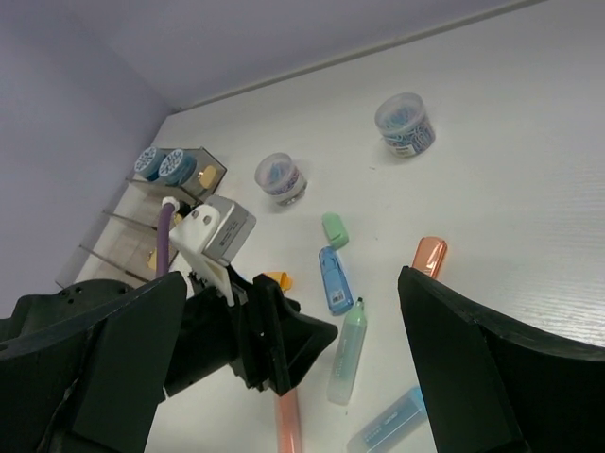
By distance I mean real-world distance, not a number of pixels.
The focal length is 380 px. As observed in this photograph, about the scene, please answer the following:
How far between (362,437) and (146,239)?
53.7 cm

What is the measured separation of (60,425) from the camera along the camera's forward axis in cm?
7.3

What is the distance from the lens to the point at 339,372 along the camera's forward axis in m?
0.368

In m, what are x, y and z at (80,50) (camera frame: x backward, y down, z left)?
(-0.806, -0.391, 0.488)

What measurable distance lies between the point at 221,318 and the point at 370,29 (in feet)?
1.856

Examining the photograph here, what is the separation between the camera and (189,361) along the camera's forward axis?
0.262m

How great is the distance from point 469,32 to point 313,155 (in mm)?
275

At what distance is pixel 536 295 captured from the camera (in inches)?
12.19

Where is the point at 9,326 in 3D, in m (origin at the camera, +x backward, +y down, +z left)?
(-0.183, 0.048, 0.146)

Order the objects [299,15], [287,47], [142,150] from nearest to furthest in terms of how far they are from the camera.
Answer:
[299,15]
[287,47]
[142,150]

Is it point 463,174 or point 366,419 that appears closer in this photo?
point 366,419

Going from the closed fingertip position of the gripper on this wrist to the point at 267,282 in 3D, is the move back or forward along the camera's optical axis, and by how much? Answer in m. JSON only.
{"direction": "forward", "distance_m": 0.119}

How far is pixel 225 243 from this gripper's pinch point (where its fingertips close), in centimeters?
11.9

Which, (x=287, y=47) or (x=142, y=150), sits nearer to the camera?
(x=287, y=47)

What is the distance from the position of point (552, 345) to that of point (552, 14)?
537 millimetres

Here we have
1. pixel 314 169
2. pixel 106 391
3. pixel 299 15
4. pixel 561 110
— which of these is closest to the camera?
pixel 106 391

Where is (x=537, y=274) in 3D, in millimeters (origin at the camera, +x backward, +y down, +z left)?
(-317, 39, -200)

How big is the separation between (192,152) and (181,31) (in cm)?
30.6

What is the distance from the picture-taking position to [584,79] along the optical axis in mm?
383

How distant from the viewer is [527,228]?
0.340m

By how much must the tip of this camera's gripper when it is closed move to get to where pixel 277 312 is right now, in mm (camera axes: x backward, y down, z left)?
(-128, 43, 15)

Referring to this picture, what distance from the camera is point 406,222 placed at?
0.414 m

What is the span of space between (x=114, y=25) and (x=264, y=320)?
0.813 meters

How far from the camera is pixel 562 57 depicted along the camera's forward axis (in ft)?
1.345

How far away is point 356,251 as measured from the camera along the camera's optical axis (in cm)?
43.1

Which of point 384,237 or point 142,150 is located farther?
point 142,150

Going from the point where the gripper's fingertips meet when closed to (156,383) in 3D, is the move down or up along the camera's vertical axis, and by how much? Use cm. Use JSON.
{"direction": "down", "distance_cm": 3.0}
